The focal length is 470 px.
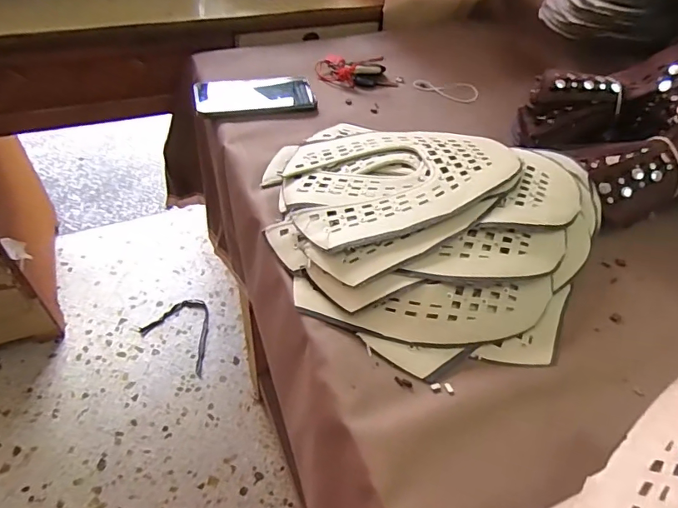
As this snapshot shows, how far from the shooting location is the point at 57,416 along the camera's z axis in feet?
3.377

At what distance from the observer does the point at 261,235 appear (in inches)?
20.18

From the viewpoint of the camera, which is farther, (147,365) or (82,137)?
(82,137)

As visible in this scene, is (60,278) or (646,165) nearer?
(646,165)

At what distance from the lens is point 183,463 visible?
99.4 cm

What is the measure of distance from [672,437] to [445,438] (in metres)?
0.152

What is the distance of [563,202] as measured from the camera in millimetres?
485

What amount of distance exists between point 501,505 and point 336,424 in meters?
0.137

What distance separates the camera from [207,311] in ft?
4.037

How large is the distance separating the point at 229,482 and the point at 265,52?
84.4cm

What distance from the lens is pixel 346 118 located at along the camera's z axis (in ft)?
2.161

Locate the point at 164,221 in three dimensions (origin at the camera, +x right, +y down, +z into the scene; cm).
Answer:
(-52.1, -9.8, 140.7)

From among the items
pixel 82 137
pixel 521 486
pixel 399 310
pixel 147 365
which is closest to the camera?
pixel 521 486

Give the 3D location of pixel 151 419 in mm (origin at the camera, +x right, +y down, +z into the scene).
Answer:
(-414, 365, 1040)

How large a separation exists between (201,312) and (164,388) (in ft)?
0.707

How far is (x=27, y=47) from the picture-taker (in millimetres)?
679

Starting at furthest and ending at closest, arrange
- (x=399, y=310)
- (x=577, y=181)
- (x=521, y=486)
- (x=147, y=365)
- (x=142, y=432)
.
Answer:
(x=147, y=365) → (x=142, y=432) → (x=577, y=181) → (x=399, y=310) → (x=521, y=486)

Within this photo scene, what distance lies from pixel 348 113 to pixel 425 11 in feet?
1.184

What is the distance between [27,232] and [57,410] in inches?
15.51

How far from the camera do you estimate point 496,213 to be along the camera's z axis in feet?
1.538

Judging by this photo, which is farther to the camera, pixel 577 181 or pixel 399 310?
pixel 577 181

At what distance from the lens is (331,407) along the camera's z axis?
1.307 feet

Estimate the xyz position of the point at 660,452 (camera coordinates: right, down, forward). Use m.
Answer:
(0.203, 0.126, 0.298)
